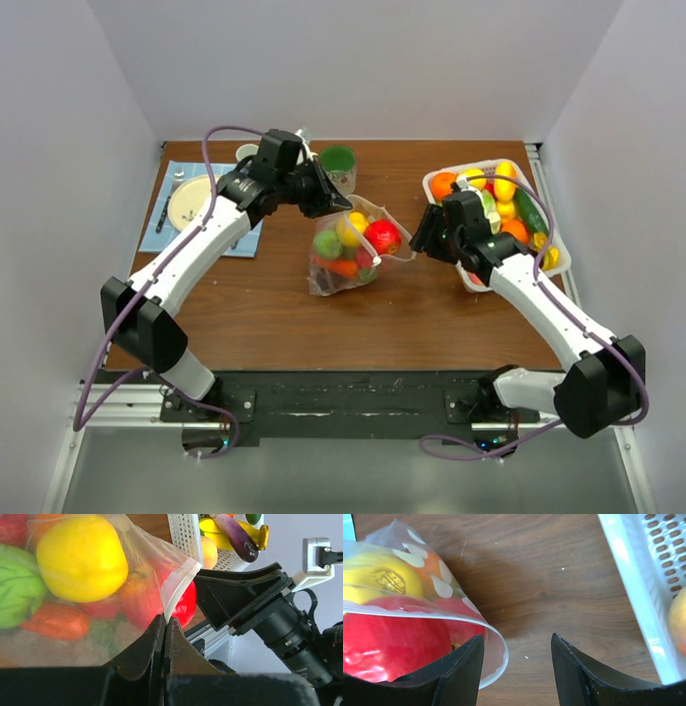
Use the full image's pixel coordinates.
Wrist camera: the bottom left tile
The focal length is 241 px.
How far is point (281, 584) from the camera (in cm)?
25.5
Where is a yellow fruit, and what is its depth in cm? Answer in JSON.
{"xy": [81, 556], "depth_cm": 20.4}
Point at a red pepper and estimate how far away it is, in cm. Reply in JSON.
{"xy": [0, 516], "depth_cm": 26.8}
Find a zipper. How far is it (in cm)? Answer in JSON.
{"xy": [182, 587], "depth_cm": 14.3}
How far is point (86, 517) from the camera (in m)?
0.218
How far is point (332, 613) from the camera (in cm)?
62.6
